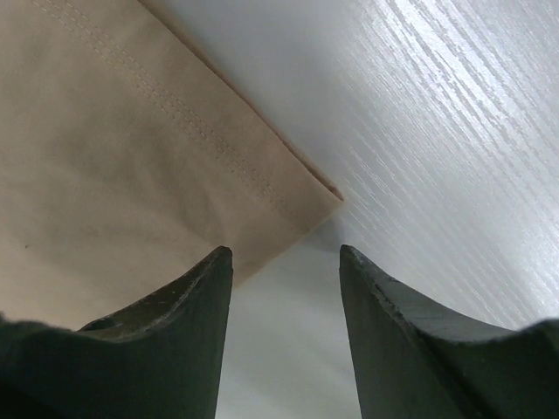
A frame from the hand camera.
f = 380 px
[request] Give the depth of the spot at pixel (213,206) relative to the camera. Use centimetres. Roughly is fine. Digits only.
[reply] 15
[request] Depth to the spot at pixel (355,271), please. Use centimetres. Roughly is fine. Digits only.
[reply] 12
[request] Which has the larger distance to the camera, the spot at pixel (166,388) or the spot at pixel (433,138)?
[reply] spot at pixel (433,138)
[request] How long would a straight line from the spot at pixel (355,271) to the spot at pixel (166,388) be? Use centimetres. Roughly is fine. Digits only.
[reply] 7
[request] what depth is the spot at pixel (207,83) at
Use centimetres. Roughly is fine. Digits only.
[reply] 13
[request] Is the spot at pixel (214,260) less than 10 cm out from the lens? Answer yes or no.
[reply] no
